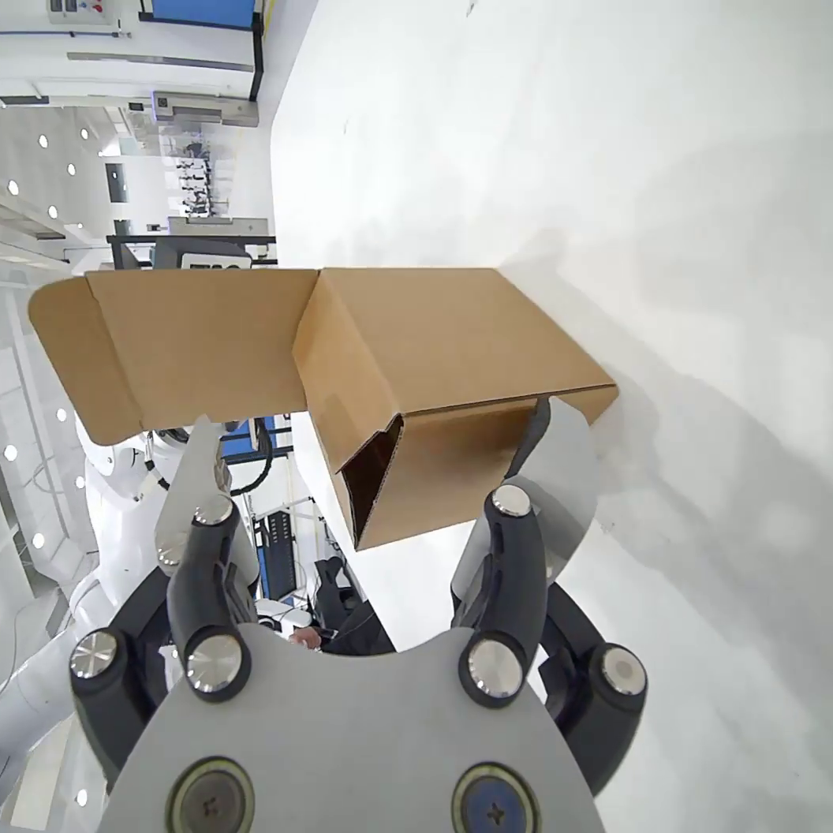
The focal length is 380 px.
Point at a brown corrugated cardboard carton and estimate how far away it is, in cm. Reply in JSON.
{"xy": [418, 374], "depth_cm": 10.5}
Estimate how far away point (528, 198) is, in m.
0.145
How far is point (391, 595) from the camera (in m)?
0.337
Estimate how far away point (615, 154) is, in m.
0.109
